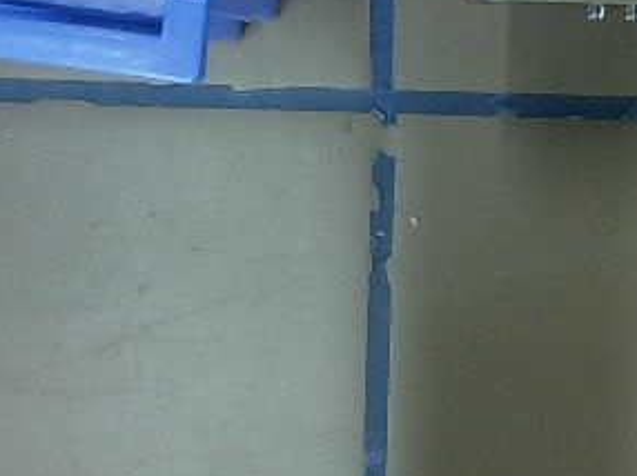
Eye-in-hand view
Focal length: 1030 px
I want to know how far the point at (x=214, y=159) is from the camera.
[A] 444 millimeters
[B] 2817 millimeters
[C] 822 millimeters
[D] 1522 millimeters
A
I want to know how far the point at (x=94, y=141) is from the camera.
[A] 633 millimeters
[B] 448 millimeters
B
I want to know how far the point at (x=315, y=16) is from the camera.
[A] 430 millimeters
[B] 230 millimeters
A
